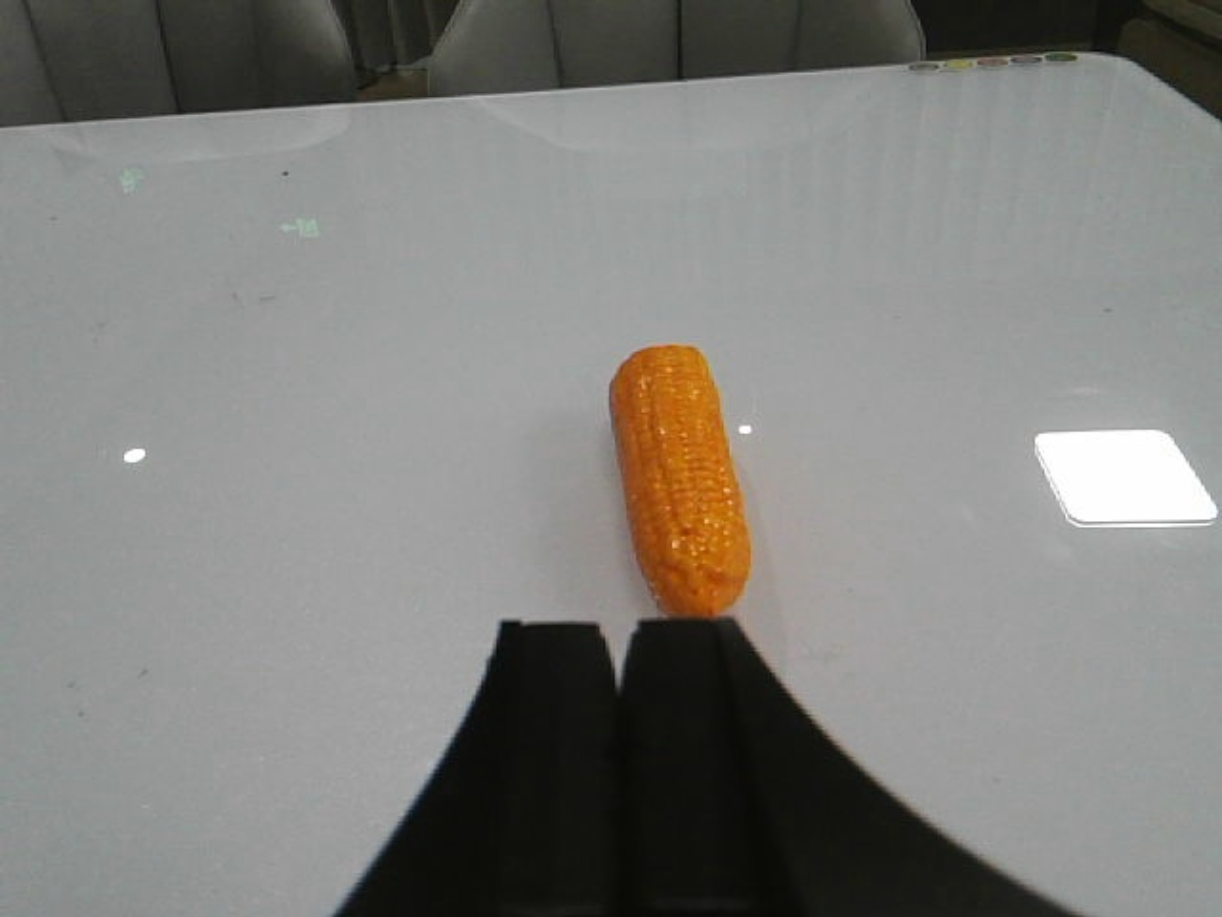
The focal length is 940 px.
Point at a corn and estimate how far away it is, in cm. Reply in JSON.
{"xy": [676, 467], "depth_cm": 32.1}
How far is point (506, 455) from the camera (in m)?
0.40
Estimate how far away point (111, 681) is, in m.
0.32
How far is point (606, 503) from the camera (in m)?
0.37
